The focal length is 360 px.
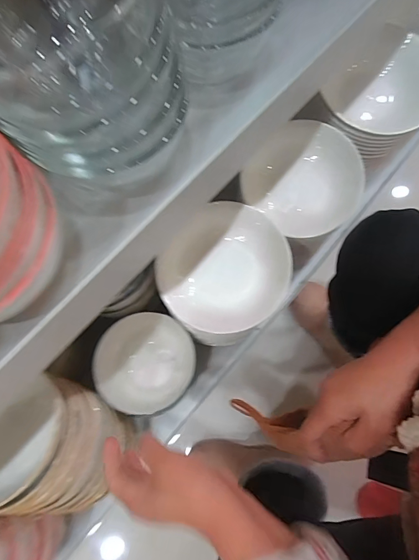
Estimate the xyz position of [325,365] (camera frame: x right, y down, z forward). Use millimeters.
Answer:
(256, 188, 784)

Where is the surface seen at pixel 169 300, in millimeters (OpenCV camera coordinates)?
(-51, 26, 469)

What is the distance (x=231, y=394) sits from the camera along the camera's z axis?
78.0 cm

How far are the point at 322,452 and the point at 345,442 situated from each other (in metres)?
0.029

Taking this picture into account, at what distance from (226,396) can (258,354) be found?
0.115m

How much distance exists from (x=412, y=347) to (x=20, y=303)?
315 mm

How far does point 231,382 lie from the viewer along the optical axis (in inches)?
30.96

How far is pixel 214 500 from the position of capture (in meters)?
0.297

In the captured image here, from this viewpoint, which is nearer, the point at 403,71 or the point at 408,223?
the point at 408,223

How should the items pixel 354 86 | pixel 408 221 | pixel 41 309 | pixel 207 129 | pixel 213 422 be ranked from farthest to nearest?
pixel 213 422
pixel 354 86
pixel 408 221
pixel 207 129
pixel 41 309

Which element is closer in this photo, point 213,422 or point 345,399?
point 345,399

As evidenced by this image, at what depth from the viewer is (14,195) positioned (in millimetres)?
206

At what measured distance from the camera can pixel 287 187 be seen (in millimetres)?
549

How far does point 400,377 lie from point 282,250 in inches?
8.29

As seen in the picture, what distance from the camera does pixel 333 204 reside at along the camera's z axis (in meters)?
0.550

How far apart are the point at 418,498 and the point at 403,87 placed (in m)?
0.634

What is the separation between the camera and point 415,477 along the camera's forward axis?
0.261 metres

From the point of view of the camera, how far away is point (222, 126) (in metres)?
0.347

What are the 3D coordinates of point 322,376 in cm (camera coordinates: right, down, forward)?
(24.8, 20.9, 77.7)

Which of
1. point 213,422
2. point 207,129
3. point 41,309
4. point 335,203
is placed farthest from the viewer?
point 213,422

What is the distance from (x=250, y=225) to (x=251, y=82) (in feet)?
0.605

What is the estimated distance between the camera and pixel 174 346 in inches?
24.33

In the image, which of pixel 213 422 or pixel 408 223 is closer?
pixel 408 223
